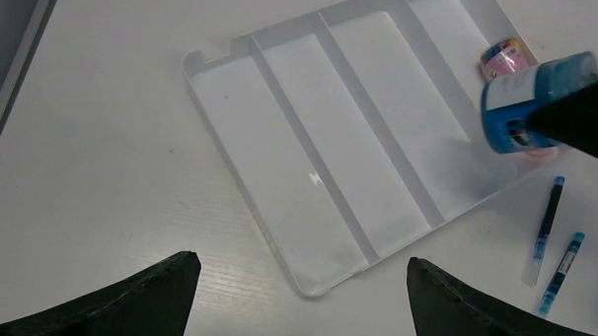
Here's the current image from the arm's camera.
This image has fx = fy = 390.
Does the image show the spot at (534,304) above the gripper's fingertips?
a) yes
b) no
b
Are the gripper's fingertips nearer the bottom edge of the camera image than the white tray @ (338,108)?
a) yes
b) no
a
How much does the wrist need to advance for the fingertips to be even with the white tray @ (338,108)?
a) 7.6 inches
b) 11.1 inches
b
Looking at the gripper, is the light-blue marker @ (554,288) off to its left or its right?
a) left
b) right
b
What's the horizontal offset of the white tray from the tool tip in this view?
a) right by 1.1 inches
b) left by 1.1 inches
a
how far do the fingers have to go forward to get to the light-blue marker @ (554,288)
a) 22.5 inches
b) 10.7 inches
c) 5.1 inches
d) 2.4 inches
c
